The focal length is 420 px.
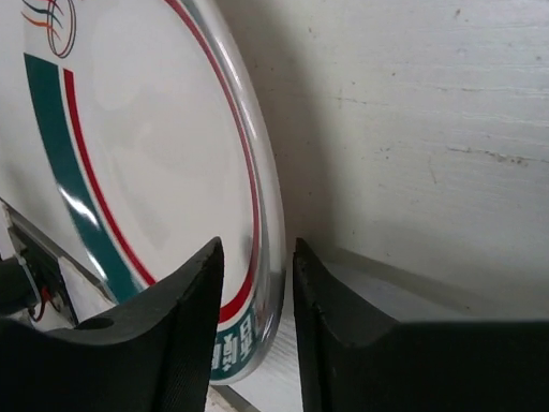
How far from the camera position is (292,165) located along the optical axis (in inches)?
5.38

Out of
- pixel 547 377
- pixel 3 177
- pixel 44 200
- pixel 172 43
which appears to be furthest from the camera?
pixel 3 177

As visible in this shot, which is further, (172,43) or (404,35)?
(172,43)

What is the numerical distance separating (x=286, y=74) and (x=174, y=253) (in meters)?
0.125

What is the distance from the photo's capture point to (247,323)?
160 millimetres

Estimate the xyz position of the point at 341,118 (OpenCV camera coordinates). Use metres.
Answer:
(0.019, -0.024, 0.116)

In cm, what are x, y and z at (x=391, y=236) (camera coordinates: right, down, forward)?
(3.3, 0.9, 11.8)

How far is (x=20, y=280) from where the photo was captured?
1.536 ft

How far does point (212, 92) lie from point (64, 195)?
0.157m

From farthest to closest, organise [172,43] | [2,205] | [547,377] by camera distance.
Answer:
[2,205] → [172,43] → [547,377]

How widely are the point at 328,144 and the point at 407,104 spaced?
2.8 centimetres

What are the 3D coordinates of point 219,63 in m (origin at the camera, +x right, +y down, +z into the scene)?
(-0.014, -0.037, 0.107)

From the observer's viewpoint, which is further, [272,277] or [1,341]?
[272,277]

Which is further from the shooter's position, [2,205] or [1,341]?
[2,205]

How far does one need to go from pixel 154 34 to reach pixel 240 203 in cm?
7.3

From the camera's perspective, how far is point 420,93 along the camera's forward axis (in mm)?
97

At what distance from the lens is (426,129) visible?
9.9 cm

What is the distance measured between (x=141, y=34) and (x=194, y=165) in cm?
5.6

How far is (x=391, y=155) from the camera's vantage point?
0.356 ft

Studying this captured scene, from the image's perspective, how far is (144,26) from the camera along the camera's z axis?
6.37 inches

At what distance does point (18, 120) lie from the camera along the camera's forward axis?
1.178 feet

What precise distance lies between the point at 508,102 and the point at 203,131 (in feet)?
0.352

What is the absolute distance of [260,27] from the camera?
12.6cm
